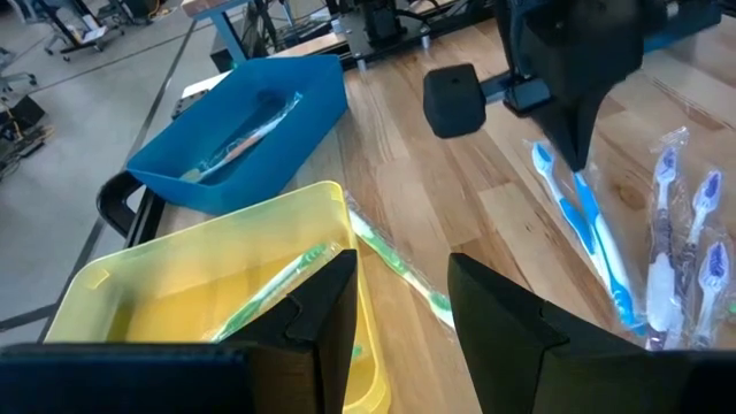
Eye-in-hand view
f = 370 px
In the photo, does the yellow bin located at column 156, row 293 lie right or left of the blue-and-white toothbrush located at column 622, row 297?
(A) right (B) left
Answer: B
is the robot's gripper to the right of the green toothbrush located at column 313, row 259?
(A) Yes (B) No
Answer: A
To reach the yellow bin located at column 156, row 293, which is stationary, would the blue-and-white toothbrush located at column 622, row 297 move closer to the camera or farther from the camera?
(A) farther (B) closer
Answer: A
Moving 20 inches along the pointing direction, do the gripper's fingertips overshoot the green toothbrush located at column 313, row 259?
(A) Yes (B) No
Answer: A
